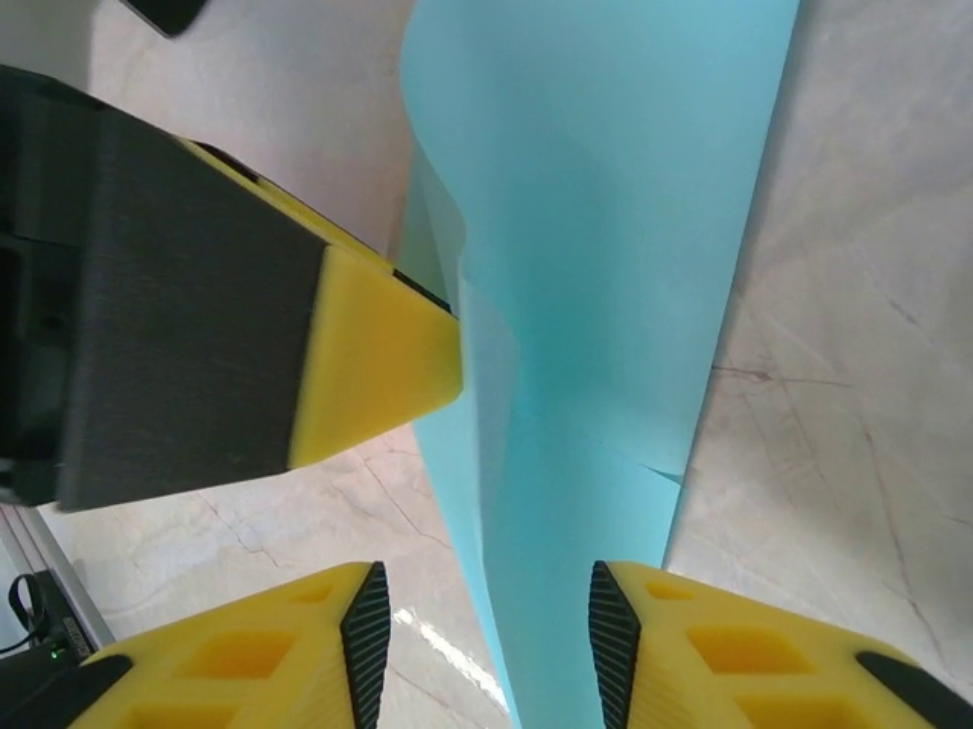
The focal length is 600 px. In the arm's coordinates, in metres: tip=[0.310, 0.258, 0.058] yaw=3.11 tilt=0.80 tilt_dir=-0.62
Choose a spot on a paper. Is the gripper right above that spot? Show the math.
Paper: at (593, 132)
Where the gripper would land: (630, 521)
Gap right in the image ≈ -0.007 m
Gap up in the image ≈ 0.083 m
Image right, in the arm's axes = (cos(yaw), sin(yaw)) = (cos(3.11), sin(3.11)) = (-1.000, 0.032)
Image up, in the arm's axes = (-sin(yaw), cos(yaw)) = (-0.032, -1.000)
Move = gap right × image right + gap up × image up = -0.007 × (-1.000, 0.032) + 0.083 × (-0.032, -1.000) = (0.004, -0.083) m
Target = tip + move = (0.310, 0.258) + (0.004, -0.083) = (0.314, 0.175) m
Distance to move = √(0.004² + (-0.083)²) = 0.083 m
Lined up (within 0.02 m)? 0.083 ≥ 0.02, so no
